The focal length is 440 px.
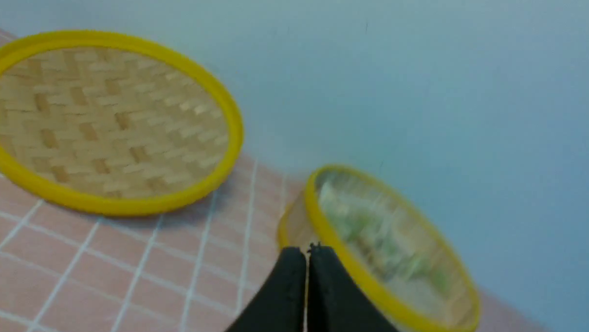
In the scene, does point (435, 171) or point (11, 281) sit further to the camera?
point (435, 171)

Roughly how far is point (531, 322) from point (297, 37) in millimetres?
690

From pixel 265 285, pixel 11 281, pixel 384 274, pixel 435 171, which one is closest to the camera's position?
pixel 265 285

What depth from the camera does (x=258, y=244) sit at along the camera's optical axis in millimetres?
496

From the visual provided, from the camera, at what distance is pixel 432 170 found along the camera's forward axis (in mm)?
678

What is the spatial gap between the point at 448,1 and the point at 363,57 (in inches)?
4.92

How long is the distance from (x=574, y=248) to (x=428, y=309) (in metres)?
0.387

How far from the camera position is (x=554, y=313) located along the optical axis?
82.8 centimetres

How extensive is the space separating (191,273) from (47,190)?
5.45 inches

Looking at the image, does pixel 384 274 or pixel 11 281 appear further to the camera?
pixel 384 274

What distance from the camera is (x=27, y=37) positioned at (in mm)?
474

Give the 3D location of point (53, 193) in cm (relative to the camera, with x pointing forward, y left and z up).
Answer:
(36.9, 20.0, -2.3)

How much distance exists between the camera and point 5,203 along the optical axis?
1.136 ft

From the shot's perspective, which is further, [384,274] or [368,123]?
[368,123]

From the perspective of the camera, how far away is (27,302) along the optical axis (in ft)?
0.960

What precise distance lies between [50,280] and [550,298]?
2.726 feet

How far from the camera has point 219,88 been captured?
549 millimetres

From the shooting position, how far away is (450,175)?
2.241 feet

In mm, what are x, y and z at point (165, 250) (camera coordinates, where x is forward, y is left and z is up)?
(406, 118, -78)

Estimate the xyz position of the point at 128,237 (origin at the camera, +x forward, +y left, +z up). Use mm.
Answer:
(391, 147, -63)

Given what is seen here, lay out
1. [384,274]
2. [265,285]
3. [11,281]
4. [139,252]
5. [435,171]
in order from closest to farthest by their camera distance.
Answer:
[265,285] < [11,281] < [139,252] < [384,274] < [435,171]

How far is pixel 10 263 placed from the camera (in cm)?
30.7

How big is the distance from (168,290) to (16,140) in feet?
0.636
